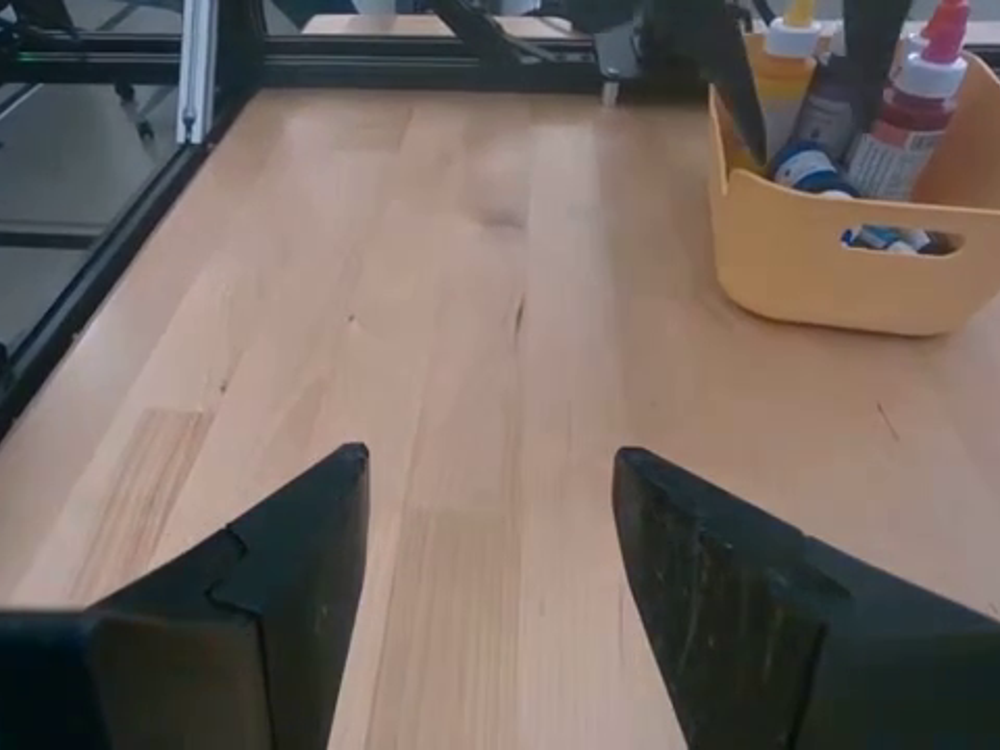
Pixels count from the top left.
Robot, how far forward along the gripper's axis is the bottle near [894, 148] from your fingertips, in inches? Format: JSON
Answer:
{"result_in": 10.9}
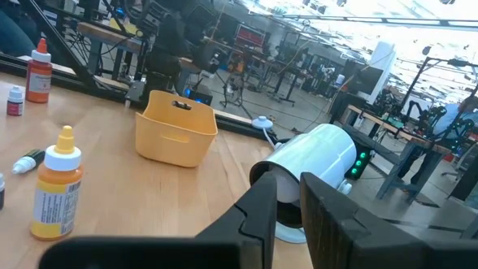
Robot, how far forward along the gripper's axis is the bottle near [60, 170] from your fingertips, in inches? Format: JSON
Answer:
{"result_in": 4.5}
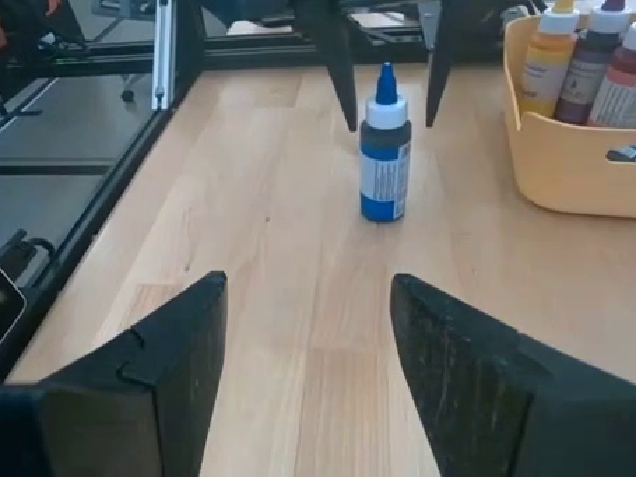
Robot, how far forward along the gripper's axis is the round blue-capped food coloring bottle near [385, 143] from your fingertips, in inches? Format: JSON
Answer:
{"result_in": 8.2}
